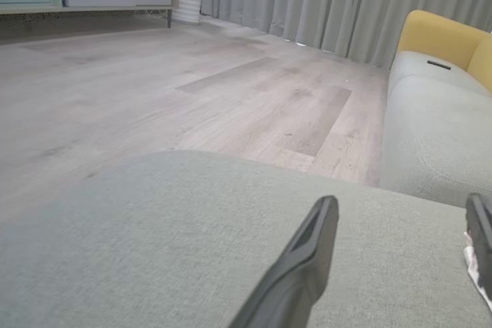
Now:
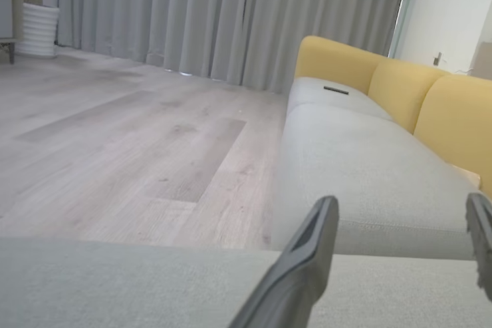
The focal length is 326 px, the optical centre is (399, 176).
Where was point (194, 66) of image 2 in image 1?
[308, 38]
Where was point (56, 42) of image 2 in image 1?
[201, 11]
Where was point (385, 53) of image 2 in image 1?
[488, 29]
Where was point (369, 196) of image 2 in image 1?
[480, 163]
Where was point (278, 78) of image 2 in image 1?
[380, 51]
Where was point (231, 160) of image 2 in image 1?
[340, 124]
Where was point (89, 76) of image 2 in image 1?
[227, 42]
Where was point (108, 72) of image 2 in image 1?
[241, 40]
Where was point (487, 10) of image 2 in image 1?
out of view
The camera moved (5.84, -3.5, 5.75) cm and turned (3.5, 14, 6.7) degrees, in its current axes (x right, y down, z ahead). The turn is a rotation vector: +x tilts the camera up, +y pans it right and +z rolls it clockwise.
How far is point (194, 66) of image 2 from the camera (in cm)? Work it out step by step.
In image 1: (308, 38)
Lens distortion: small
With the camera's turn undone = (308, 38) rotated by (-3.5, -14, -6.7) degrees = (201, 64)
Shift in x = 201 - 194 = 7 px, too small to triangulate
Estimated depth ≈ 315.5 cm
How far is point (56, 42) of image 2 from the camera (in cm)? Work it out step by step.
In image 1: (201, 11)
Lens distortion: too large to triangulate
Estimated depth ≈ 273.4 cm
